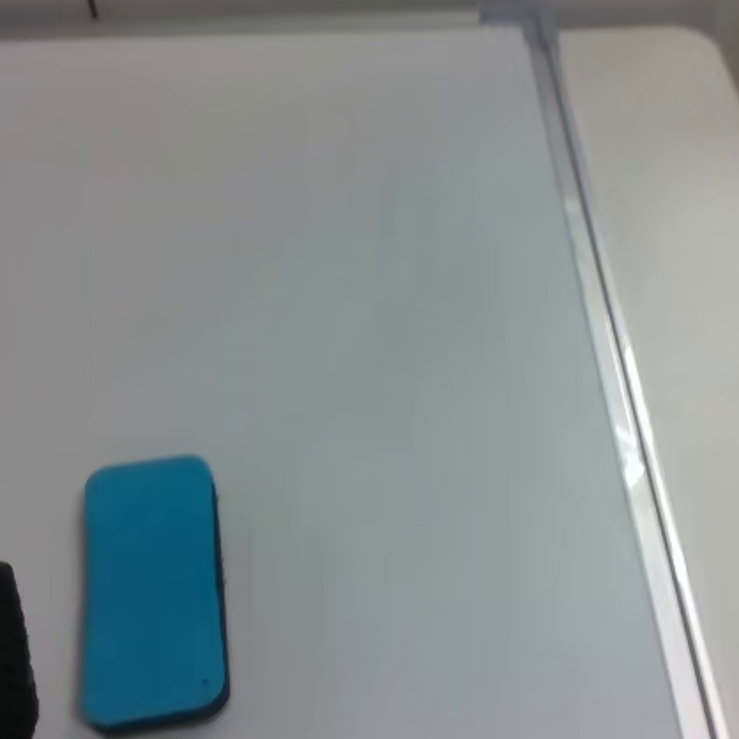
[request] How far should the jaws open to grab the eraser in inches?
[reply] 2.2 inches wide.
